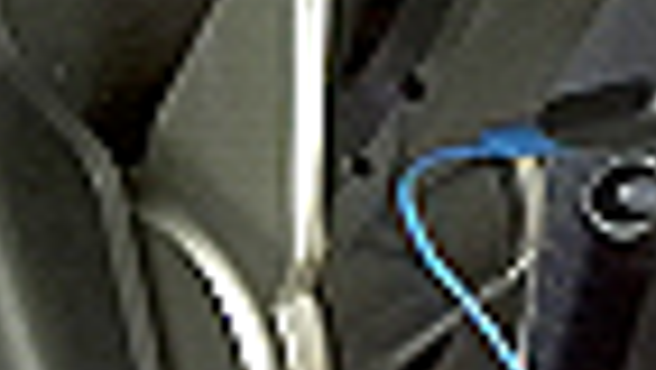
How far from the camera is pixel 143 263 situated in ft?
0.975

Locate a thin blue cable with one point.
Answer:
(475, 309)

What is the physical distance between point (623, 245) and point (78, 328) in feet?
4.043

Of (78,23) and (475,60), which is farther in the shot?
(78,23)

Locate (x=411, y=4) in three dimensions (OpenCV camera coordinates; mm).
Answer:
(21, -48, 228)

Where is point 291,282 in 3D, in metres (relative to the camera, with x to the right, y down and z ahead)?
(-0.012, 0.031, 0.269)

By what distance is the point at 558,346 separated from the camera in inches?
53.24

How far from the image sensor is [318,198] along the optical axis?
26.0 cm

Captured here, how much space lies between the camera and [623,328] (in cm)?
140.7

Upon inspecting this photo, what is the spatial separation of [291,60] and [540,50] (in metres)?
0.097

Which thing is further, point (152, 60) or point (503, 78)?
point (152, 60)

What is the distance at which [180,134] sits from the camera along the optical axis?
27.8 cm

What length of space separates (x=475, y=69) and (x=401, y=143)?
0.111 feet

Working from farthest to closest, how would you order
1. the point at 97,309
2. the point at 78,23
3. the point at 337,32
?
the point at 78,23 > the point at 97,309 > the point at 337,32

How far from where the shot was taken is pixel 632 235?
50.78 inches

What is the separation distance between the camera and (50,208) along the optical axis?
28.7cm

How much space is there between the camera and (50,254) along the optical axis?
0.965ft
